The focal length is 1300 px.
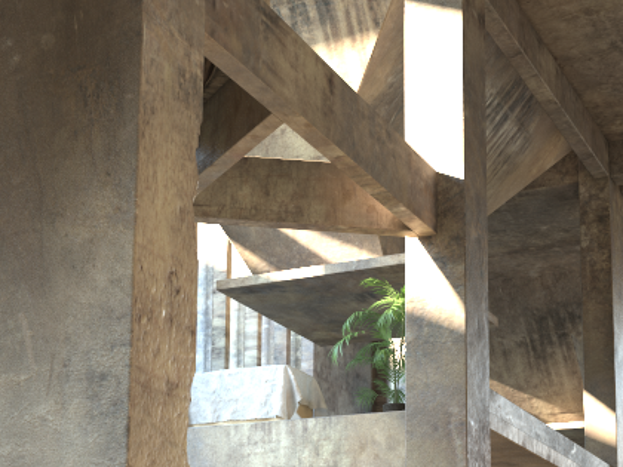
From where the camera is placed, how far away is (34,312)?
648 cm

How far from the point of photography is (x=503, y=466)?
15484mm

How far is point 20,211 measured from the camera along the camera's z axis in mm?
6712

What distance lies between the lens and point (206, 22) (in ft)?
30.6

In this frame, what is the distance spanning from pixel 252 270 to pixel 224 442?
138 inches

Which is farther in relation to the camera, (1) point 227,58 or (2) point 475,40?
(2) point 475,40

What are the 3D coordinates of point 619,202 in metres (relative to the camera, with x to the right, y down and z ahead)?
(4.63, -0.40, 21.04)

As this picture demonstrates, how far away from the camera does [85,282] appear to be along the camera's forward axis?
6401mm

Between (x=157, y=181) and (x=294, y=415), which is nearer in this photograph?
(x=157, y=181)

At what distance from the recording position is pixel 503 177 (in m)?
19.6

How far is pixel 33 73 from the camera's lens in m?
6.94

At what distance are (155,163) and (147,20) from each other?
729mm

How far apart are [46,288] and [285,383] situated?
8.33 metres

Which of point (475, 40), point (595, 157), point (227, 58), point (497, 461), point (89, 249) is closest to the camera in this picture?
point (89, 249)

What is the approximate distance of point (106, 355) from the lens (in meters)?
6.22

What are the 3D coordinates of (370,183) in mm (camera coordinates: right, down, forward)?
(504, -427, 11974)

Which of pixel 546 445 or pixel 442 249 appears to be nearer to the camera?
pixel 442 249

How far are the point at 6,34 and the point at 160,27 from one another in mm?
889

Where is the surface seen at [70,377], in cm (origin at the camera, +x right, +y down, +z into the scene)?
(-117, 69, 627)

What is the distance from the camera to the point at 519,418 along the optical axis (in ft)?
49.7

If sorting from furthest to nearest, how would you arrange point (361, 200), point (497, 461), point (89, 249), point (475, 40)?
point (497, 461) → point (475, 40) → point (361, 200) → point (89, 249)

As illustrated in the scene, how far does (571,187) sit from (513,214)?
1.34 meters

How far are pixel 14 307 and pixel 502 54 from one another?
475 inches
